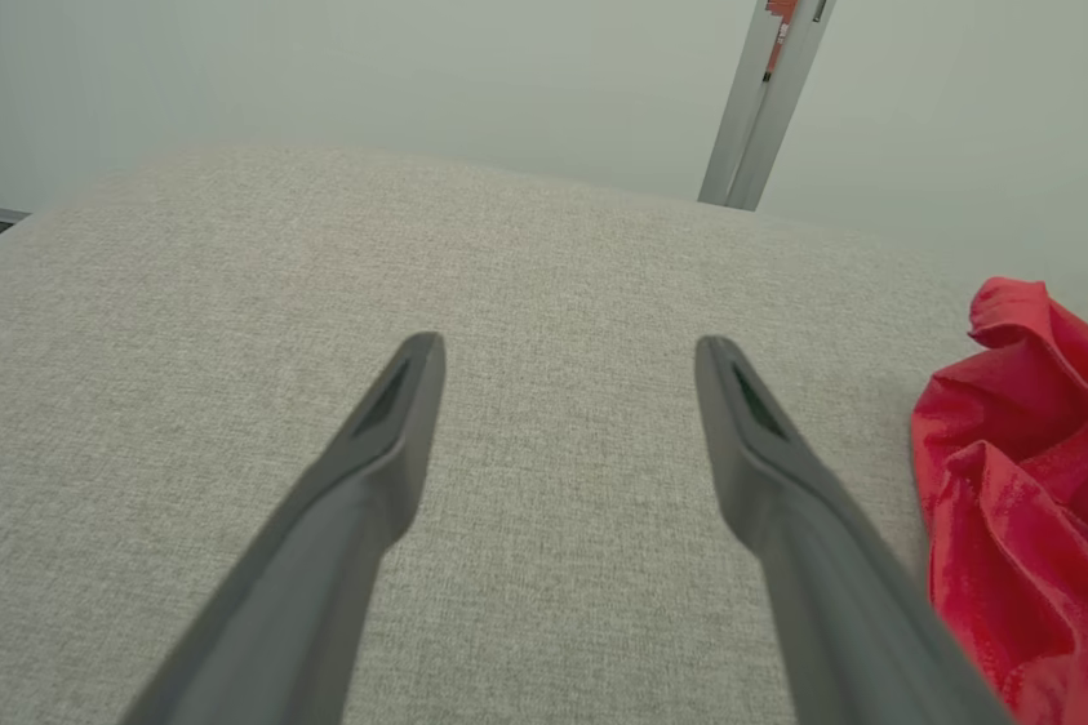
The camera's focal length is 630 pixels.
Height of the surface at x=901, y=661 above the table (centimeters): 13.2
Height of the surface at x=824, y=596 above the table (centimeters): 12.9
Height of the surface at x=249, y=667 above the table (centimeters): 12.3
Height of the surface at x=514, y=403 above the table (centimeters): 0.0
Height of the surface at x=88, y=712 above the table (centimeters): 0.0
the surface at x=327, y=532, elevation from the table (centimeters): 12.2
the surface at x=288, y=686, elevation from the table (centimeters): 12.1
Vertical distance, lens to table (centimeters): 18.7
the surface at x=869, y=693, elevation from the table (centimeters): 13.0
